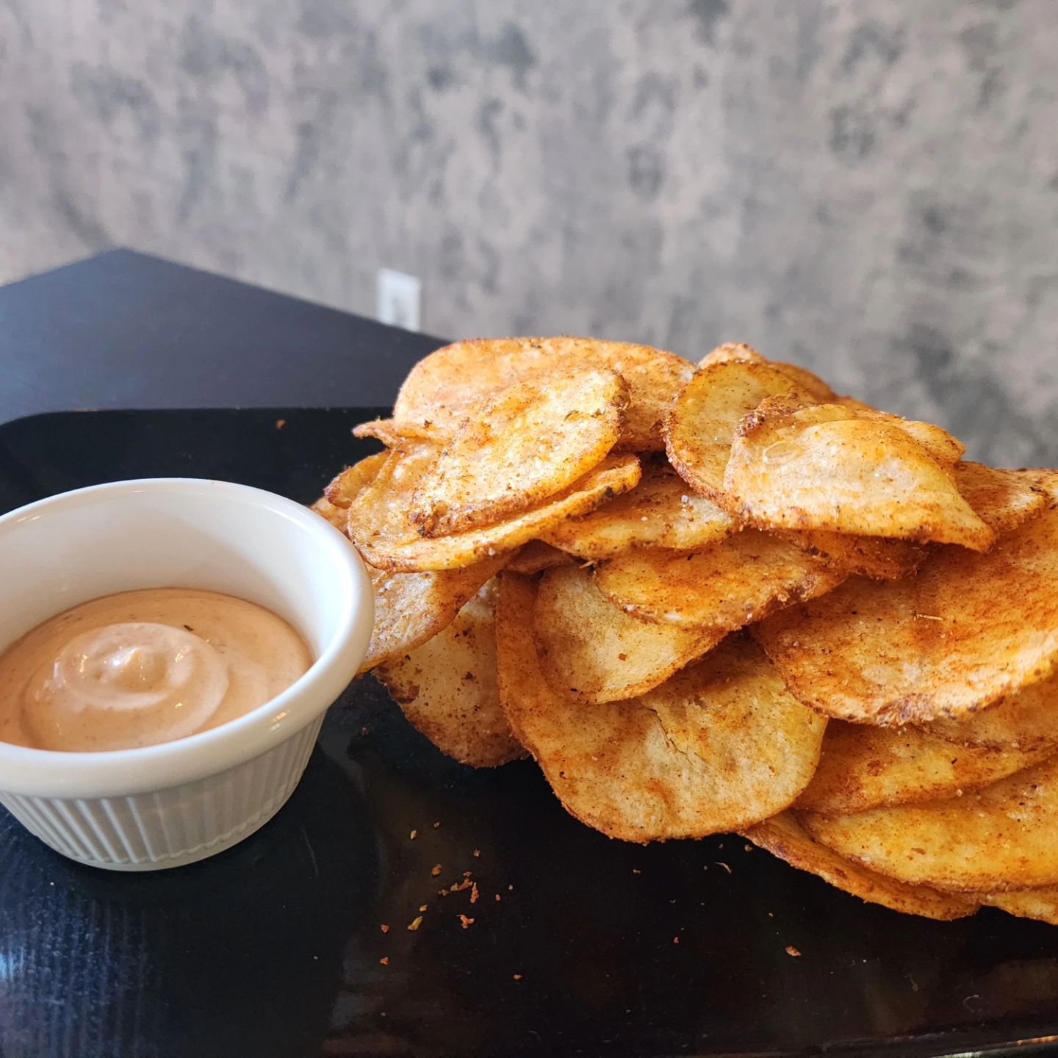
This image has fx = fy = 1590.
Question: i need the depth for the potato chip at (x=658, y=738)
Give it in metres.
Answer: Approximately 0.301 metres

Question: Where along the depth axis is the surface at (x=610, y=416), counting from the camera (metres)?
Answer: Approximately 0.288 metres

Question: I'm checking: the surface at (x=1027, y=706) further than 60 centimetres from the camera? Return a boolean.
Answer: False

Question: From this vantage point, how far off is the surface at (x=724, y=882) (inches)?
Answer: Approximately 11.9 inches

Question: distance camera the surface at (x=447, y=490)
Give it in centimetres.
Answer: Approximately 29.1 centimetres

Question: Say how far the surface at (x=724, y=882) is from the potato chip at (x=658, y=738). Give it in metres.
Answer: Approximately 0.031 metres

